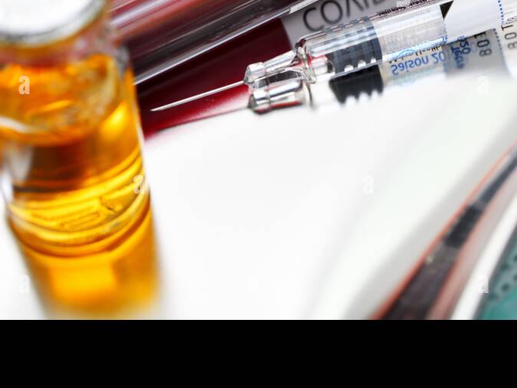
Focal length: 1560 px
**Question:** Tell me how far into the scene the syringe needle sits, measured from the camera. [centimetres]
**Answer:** 22.5 cm.

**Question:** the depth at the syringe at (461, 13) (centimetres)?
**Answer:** 23.0 cm.

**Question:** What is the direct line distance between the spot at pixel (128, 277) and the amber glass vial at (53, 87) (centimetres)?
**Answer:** 3.3 cm.

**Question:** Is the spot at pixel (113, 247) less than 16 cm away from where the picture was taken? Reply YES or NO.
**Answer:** NO.

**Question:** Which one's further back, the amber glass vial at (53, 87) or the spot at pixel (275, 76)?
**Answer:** The spot at pixel (275, 76).

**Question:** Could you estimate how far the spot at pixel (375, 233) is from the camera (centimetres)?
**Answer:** 21.3 cm.

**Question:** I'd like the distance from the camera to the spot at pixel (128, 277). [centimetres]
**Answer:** 21.0 cm.

